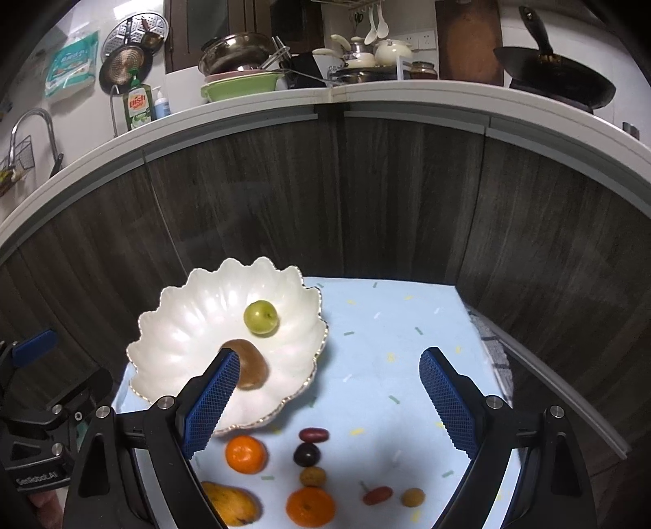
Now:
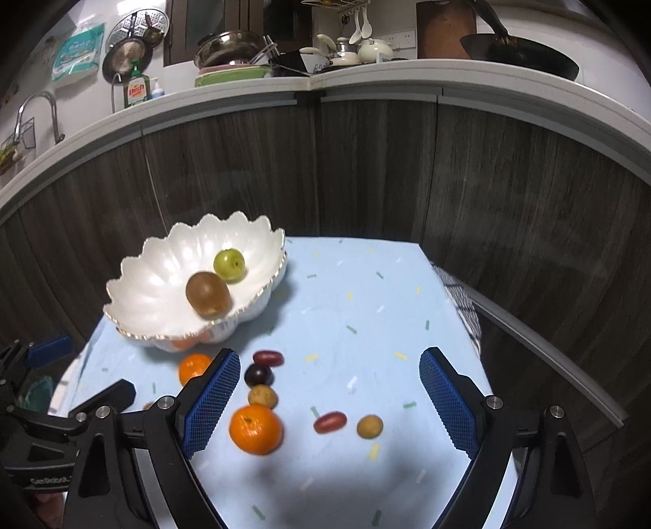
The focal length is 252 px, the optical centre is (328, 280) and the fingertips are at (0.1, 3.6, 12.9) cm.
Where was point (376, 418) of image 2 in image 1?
[418, 490]
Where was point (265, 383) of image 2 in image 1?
[315, 465]
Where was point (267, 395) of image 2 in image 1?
[319, 477]
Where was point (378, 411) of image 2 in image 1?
[420, 483]
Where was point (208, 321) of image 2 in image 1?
[245, 394]
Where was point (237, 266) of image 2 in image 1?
[268, 318]
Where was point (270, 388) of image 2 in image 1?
[320, 468]
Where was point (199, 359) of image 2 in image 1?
[245, 444]
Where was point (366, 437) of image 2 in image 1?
[409, 505]
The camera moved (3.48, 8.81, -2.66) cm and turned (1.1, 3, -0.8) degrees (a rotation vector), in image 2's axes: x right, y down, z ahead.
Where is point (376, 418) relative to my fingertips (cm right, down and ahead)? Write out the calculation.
Same point in image 1: (418, 490)
Lens distortion: too large to triangulate
Estimated depth: about 19.0 cm
Right of the camera: about 4.1 cm
Down from the camera: about 11.8 cm
From the fingertips = (right, down, depth) - fingertips = (4.1, 11.8, 19.0) - (0.1, 3.6, 12.9) = (4.0, 8.2, 6.1) cm
Is that point where the fingertips would close? no
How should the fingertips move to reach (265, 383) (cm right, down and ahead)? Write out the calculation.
Same point in image 1: (315, 465)
Lens distortion: too large to triangulate
Estimated depth: about 22.8 cm
Right of the camera: about -6.2 cm
Down from the camera: about 10.2 cm
From the fingertips = (right, down, depth) - fingertips = (-6.2, 10.2, 22.8) - (0.1, 3.6, 12.9) = (-6.3, 6.6, 9.9) cm
Is that point where the fingertips would close? no
